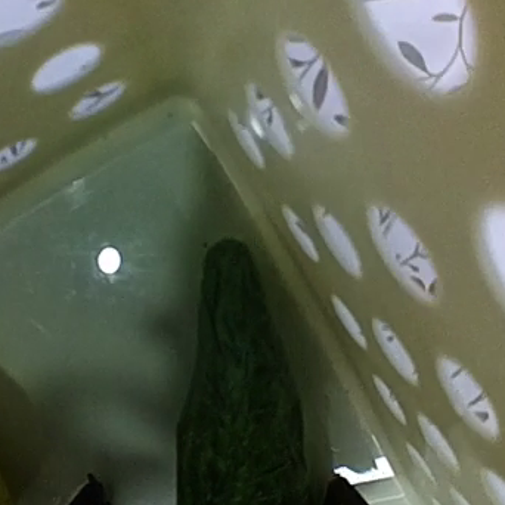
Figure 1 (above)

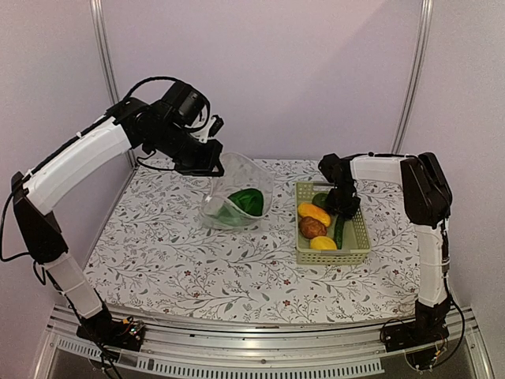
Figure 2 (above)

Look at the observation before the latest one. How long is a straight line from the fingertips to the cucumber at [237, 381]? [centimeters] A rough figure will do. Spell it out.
three centimetres

